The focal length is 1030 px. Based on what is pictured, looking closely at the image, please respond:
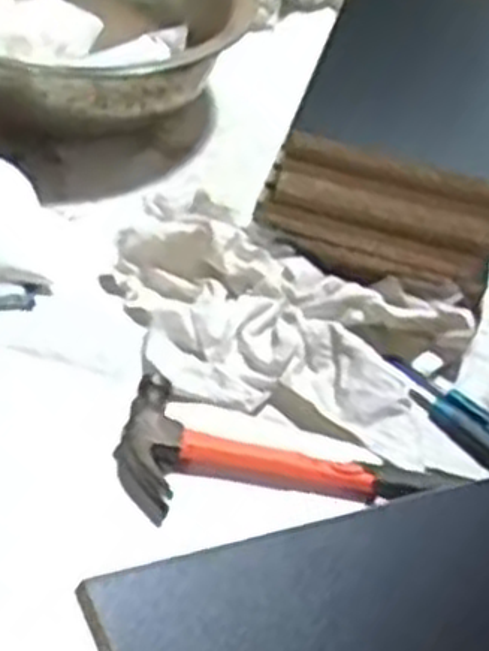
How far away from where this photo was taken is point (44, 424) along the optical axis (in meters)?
0.710

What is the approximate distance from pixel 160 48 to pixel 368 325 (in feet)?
1.058

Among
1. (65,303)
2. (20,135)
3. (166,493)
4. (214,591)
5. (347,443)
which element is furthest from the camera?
(20,135)

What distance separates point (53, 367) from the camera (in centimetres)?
74.5

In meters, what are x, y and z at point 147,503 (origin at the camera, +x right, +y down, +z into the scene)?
(-0.062, 0.114, 0.650)

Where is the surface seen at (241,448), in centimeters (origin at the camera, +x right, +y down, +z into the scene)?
(-0.2, 8.2, 68.4)

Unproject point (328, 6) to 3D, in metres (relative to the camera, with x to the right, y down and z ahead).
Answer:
(0.094, -0.367, 1.225)

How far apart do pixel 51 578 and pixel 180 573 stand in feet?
0.719

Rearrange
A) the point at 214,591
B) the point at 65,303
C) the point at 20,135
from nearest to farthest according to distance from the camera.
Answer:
the point at 214,591 → the point at 65,303 → the point at 20,135

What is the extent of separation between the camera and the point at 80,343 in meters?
0.786

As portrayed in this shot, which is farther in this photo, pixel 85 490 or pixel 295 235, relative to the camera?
pixel 295 235

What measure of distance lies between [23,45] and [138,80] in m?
0.182

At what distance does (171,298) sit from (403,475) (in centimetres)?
23.1

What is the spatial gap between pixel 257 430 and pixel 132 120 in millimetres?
357

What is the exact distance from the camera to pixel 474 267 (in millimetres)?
845

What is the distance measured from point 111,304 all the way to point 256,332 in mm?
123

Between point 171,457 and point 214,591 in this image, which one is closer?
point 214,591

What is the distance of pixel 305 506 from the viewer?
2.251 ft

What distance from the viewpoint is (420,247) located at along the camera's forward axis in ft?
2.757

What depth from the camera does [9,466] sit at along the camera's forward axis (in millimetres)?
681

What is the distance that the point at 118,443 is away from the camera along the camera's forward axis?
2.244 feet

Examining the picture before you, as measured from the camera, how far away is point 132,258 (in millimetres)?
833
